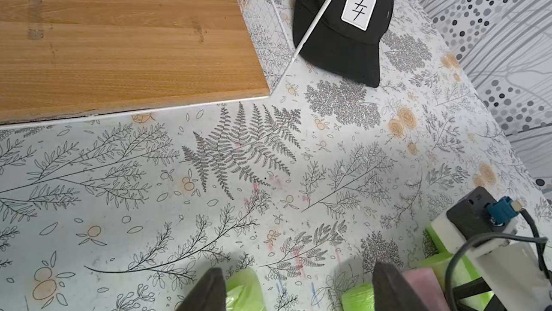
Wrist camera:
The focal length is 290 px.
Which way is the black cap, left or right of the gripper jaws?
right
Which way is the bottom board at <53, 35>, left or right of the gripper jaws?
left
How far forward is the black cap, measured from the fingertips along where the gripper points in cm? Just the number.
39.3
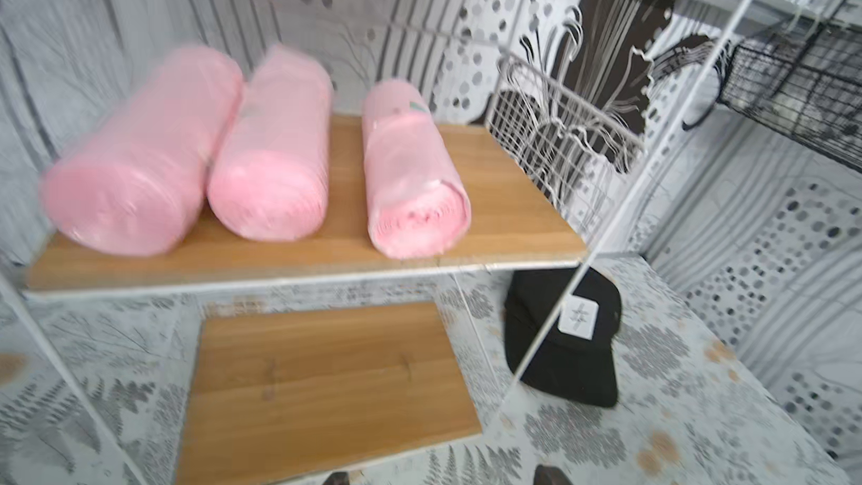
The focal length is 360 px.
Which way is the bottom board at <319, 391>, left or right of the gripper jaws?
left
Which way is the black cap, left or right of the gripper jaws?
right
How far forward is the bottom board, measured from the fingertips along where the gripper points in cm? Just the number.
23.6
